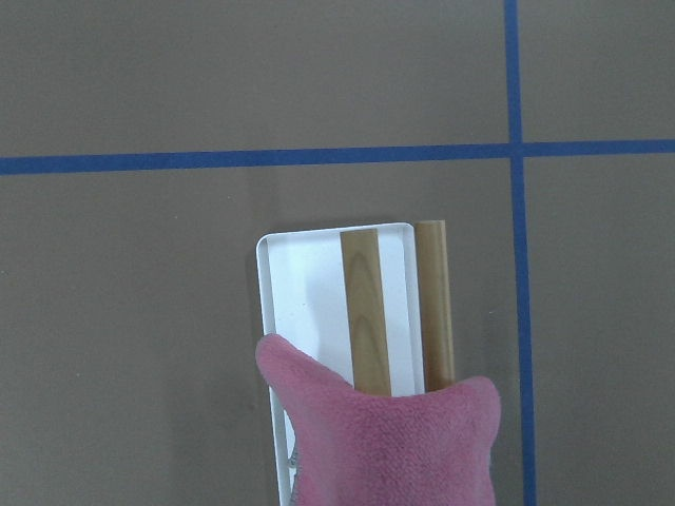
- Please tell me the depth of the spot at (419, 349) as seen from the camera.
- 33.8 cm
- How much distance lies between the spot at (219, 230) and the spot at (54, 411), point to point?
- 14.8 cm
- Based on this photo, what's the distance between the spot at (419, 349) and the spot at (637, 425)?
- 19.3 cm
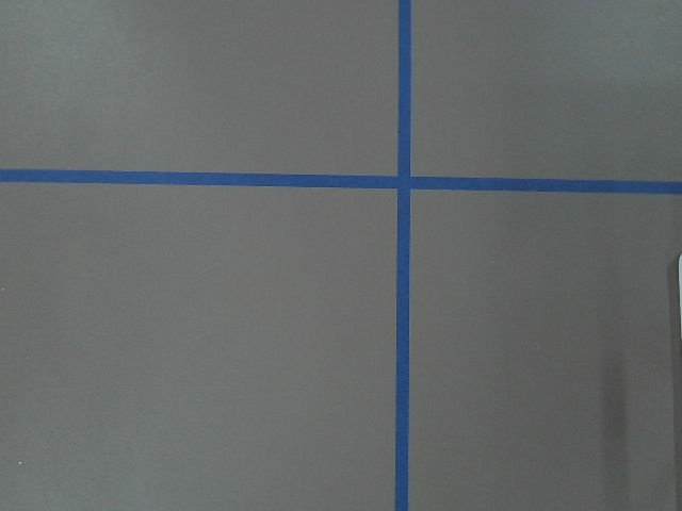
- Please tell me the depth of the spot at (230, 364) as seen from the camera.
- 38.0 cm
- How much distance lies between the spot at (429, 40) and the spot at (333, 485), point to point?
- 35.6 cm
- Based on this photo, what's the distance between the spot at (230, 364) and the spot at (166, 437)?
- 7.2 cm
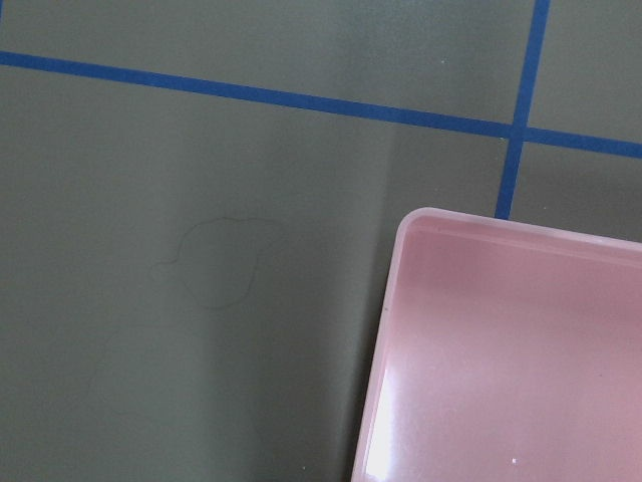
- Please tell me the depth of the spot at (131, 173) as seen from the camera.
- 35.2 cm
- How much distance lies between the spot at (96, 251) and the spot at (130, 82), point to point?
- 13.1 cm
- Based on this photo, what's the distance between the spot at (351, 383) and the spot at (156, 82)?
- 26.6 cm
